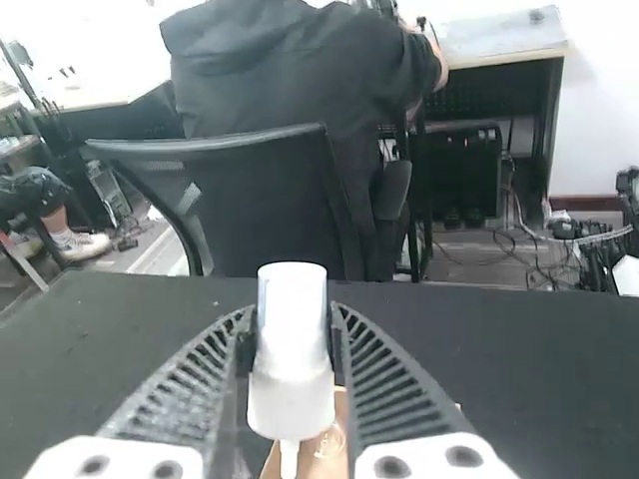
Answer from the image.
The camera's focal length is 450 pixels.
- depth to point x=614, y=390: 0.40 meters
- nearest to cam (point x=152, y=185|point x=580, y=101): point x=152, y=185
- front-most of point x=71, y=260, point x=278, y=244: point x=278, y=244
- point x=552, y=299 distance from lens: 0.49 meters
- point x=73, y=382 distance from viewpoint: 0.57 meters
